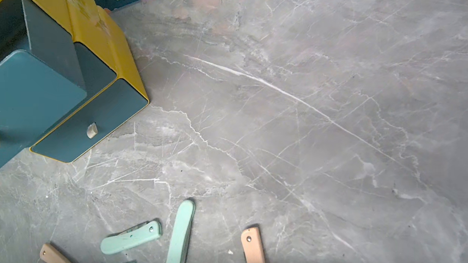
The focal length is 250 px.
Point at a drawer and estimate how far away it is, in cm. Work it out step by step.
Location: (120, 102)
Edges: (47, 156), (135, 89)
Apparent span = sqrt((135 - 47)^2 + (156 - 89)^2) = 111 px
Actual span: about 18.0 cm
Depth = focal length * actual span / apparent span = 250 * 18.0 / 111 = 40.5 cm
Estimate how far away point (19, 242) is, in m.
0.446
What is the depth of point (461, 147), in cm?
24.9
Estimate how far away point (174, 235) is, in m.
0.325
